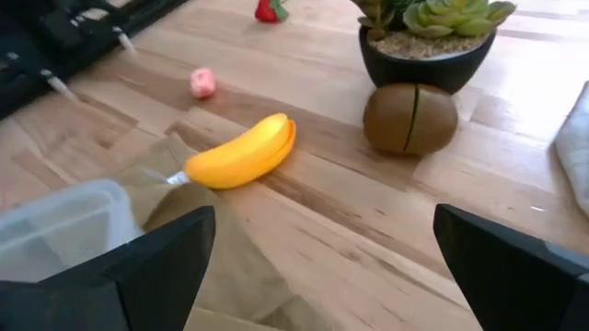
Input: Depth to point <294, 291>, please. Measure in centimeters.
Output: Along the camera's viewing axis, point <294, 291> is 18.2 centimeters out.
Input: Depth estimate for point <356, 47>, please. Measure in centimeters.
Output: Point <356, 47> appears at a camera distance of 33.7 centimeters.
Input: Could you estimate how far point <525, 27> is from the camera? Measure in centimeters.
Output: From where the picture was taken, point <525, 27> is about 30.8 centimeters away.
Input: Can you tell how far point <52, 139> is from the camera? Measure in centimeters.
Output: The estimated depth of point <52, 139> from the camera is 32.1 centimeters.
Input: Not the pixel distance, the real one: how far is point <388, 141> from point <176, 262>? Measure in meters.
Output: The estimated distance from point <176, 262> to point <388, 141> is 0.170 meters.
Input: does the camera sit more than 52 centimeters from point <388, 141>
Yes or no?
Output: No
